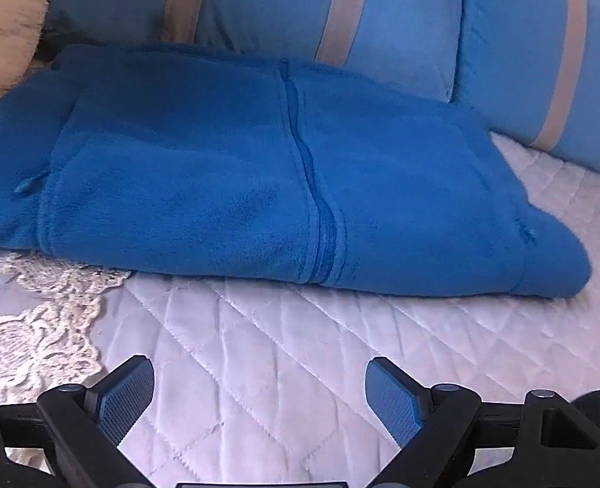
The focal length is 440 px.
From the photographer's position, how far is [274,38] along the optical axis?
0.474 metres

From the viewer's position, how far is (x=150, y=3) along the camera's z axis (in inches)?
16.37

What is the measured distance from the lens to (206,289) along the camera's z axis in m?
0.258

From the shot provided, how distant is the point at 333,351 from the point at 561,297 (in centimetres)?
20.6

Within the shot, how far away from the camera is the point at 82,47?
0.379 meters

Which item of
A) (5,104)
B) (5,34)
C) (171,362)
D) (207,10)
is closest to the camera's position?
(171,362)

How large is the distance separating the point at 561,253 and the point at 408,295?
12.8 centimetres

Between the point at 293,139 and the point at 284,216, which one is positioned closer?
the point at 284,216

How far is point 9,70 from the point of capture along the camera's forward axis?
31.8cm

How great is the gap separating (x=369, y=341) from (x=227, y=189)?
0.399ft

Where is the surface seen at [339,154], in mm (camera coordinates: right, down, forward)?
(30, -67, 322)

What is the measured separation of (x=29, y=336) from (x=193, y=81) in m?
0.256

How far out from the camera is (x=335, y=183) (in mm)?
285

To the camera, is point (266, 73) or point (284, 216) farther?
point (266, 73)

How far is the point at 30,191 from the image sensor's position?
0.691ft

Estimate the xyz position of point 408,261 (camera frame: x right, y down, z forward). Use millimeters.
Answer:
(67, 10, 264)

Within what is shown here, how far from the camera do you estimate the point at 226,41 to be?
46.4 cm

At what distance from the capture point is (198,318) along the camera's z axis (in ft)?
0.795

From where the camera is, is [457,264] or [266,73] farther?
[266,73]

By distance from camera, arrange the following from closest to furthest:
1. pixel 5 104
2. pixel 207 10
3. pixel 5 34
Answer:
pixel 5 104
pixel 5 34
pixel 207 10

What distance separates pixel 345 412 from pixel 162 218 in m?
0.142

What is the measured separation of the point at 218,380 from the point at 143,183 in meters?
0.115

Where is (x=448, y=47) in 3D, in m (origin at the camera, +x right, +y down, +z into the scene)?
(0.201, -0.261, 0.518)
